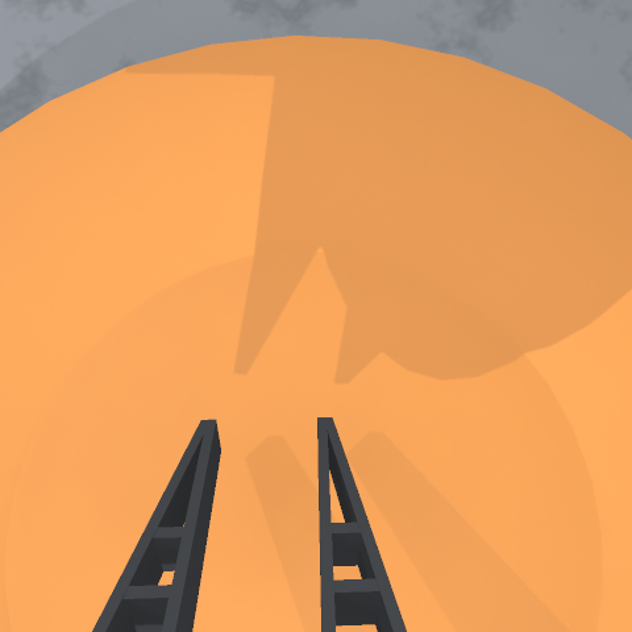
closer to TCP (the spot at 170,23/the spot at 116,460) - the spot at 116,460
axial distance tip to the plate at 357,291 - 3.3 centimetres
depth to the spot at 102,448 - 13.2 centimetres
